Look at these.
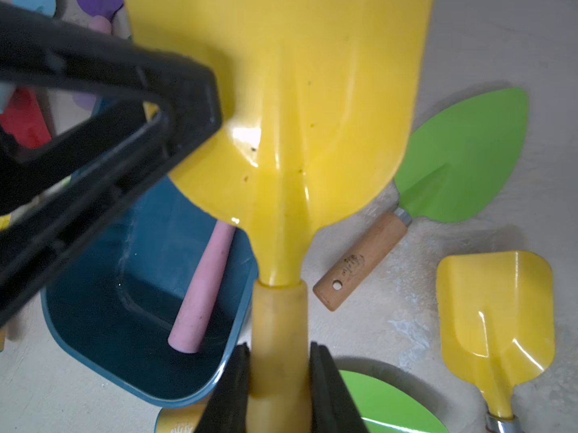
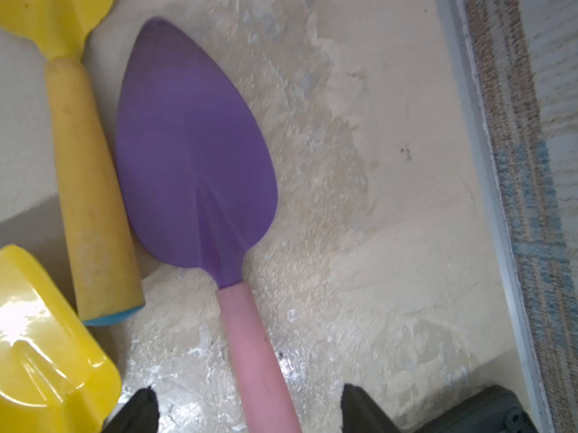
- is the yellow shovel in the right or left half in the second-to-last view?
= right
